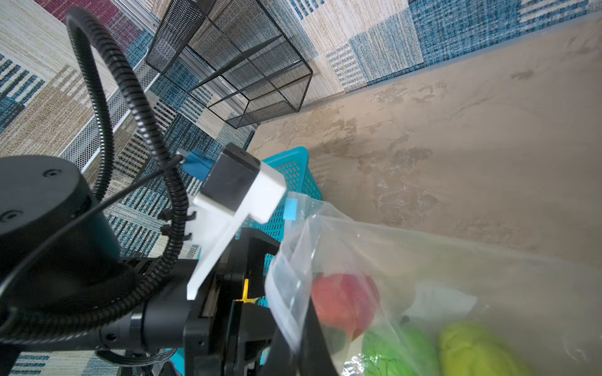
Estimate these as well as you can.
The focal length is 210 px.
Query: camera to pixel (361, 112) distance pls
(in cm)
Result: 48.8
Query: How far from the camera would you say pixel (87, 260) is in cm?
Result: 11.5
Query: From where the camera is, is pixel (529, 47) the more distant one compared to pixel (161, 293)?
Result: yes
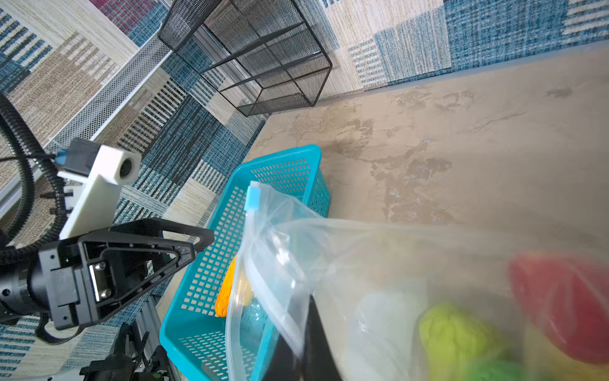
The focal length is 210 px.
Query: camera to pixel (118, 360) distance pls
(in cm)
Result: 38.9
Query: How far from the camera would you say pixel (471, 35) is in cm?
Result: 37.5
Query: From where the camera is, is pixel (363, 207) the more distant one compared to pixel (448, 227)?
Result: yes
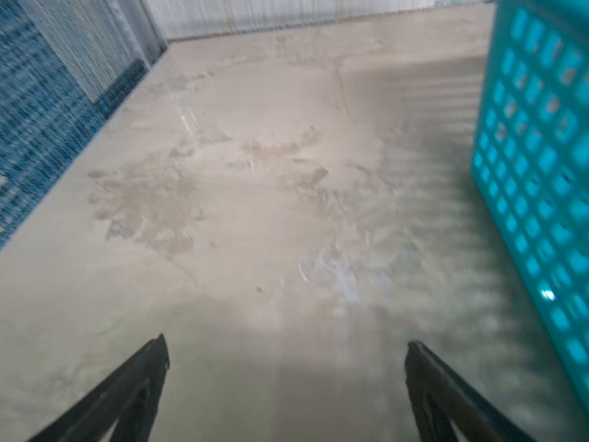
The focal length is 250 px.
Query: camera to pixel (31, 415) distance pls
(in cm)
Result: 11.9
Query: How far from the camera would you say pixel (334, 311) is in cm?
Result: 12.8
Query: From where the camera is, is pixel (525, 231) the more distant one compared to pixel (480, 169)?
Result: no
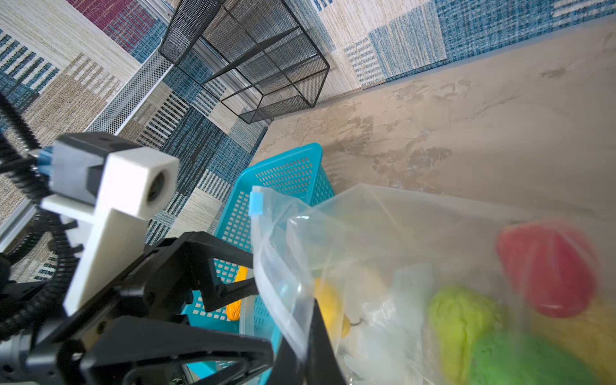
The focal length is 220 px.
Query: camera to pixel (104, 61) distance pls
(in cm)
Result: 57.5
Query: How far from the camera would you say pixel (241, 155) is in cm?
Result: 84.9
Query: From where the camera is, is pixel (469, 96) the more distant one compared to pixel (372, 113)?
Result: no
